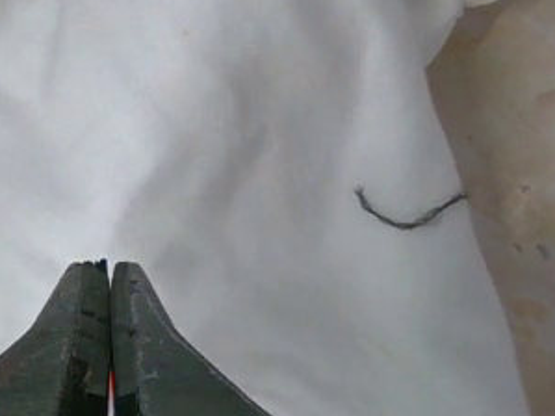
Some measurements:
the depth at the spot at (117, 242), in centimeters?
The spot at (117, 242) sits about 16.2 cm away.
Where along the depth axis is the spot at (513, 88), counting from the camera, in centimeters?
Roughly 18.3 cm from the viewpoint.
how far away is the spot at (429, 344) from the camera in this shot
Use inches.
Looks like 6.3 in.
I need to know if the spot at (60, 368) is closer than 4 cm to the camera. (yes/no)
No.
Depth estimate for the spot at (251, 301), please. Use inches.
It's roughly 6.5 in from the lens.
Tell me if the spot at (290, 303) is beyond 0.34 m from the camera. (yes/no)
No.
